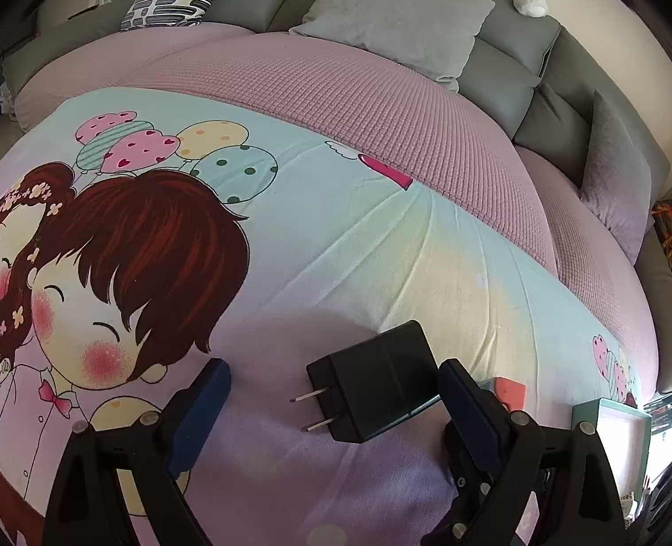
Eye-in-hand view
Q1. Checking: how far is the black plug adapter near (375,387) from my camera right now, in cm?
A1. 10.2 cm

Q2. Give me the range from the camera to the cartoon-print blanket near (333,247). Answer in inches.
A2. 6.2 in

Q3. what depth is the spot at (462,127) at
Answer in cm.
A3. 34.7 cm

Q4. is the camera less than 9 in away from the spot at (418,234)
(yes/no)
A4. yes

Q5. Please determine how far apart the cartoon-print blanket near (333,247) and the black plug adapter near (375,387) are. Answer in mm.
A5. 83 mm

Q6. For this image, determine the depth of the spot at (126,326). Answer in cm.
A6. 10.1 cm

